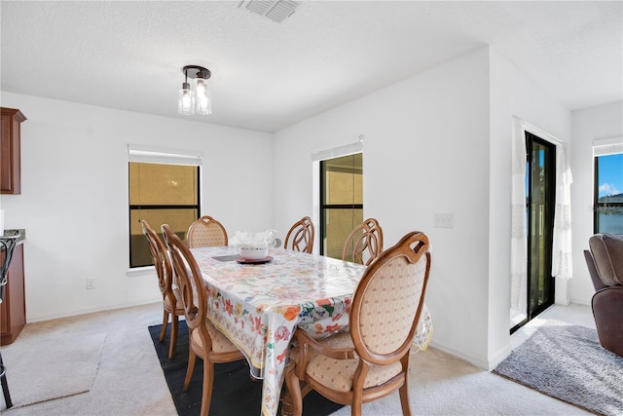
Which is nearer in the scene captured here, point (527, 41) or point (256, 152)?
point (527, 41)

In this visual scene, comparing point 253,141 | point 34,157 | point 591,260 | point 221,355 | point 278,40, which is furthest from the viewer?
point 253,141

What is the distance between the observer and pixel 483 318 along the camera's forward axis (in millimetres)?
2295

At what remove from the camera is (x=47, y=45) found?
2207mm

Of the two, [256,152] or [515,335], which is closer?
[515,335]

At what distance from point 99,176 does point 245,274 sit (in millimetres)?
2680

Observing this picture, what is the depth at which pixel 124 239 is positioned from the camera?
3719mm

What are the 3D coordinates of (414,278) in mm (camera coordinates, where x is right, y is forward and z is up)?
(426, 1312, -291)

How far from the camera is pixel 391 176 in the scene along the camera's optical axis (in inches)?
117

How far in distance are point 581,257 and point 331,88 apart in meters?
3.52

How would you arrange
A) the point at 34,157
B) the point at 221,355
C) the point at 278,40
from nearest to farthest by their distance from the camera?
1. the point at 221,355
2. the point at 278,40
3. the point at 34,157

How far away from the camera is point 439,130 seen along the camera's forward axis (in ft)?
8.42

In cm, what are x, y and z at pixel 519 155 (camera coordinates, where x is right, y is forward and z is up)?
(169, 257, 43)

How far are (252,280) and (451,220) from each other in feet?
5.37

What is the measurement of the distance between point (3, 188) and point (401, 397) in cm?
368

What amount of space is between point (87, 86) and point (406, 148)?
9.92 ft

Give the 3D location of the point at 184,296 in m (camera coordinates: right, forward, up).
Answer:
(-0.69, 1.72, -0.48)

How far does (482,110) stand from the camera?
229 cm

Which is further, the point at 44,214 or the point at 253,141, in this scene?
the point at 253,141

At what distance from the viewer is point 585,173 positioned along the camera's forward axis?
3.69m

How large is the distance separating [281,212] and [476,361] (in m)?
3.11

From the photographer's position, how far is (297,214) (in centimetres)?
441

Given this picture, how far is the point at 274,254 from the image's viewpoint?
2.69 metres
